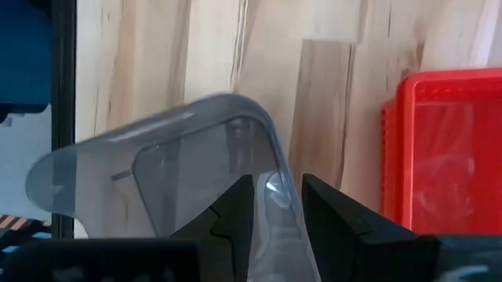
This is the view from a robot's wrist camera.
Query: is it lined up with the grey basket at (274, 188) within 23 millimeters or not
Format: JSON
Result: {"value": false}
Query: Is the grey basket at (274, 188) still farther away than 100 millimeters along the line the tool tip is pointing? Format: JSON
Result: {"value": false}
